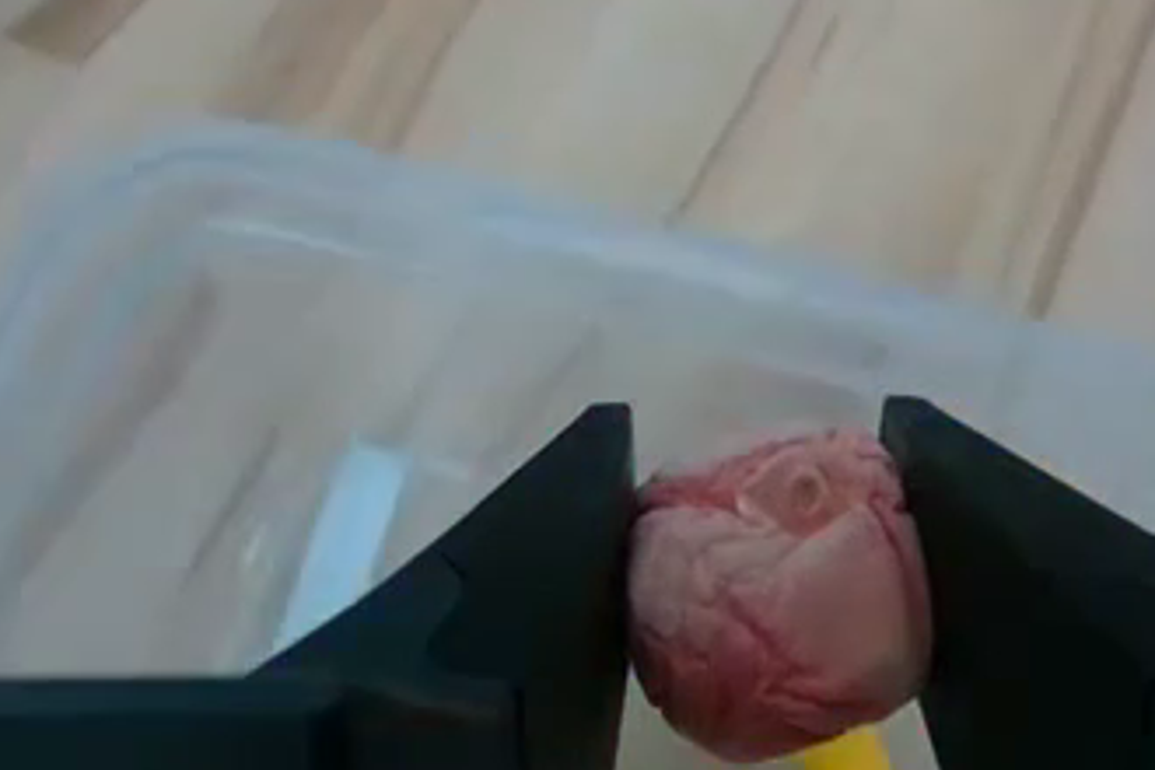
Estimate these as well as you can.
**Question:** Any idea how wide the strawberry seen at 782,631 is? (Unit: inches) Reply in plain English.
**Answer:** Edge to edge, the strawberry seen at 782,631 spans 0.9in.

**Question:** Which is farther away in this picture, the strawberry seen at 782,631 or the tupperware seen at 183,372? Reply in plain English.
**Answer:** Of the strawberry seen at 782,631 and the tupperware seen at 183,372, the more remote from the camera is the tupperware.

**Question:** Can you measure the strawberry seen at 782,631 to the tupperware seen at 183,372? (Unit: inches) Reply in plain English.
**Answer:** Between the strawberry seen at 782,631 and the tupperware seen at 183,372, the distance is 6.2in.

